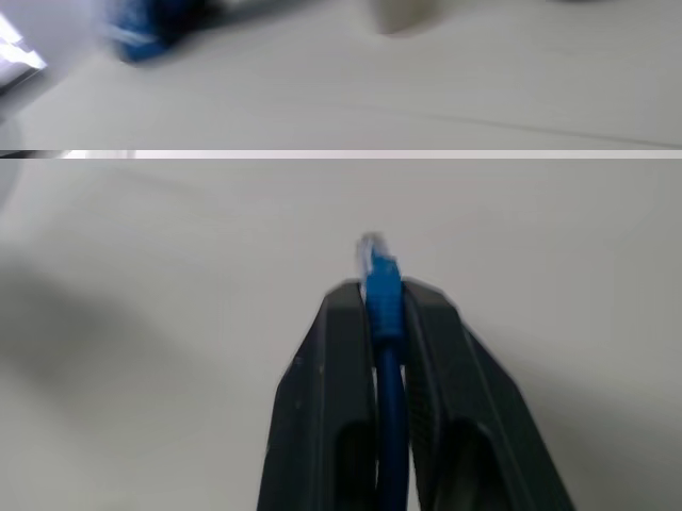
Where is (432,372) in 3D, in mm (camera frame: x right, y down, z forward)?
(15, 18, 64)

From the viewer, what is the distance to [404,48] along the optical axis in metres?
0.317

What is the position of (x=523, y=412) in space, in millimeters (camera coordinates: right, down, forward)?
(29, 24, 63)

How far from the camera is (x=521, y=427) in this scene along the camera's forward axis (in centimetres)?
6.0

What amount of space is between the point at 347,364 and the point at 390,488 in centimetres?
2.1

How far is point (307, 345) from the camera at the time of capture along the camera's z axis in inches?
2.87

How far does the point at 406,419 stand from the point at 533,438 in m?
0.020

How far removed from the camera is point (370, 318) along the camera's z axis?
0.083 meters

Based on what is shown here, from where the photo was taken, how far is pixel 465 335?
71 mm

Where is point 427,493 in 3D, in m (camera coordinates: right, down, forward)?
(0.014, 0.037, 0.065)

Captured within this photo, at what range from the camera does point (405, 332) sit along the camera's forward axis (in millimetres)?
80

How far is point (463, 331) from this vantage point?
2.82 inches

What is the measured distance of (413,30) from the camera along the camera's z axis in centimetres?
32.9

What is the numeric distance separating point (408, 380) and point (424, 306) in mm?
14

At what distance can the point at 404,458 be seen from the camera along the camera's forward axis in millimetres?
68
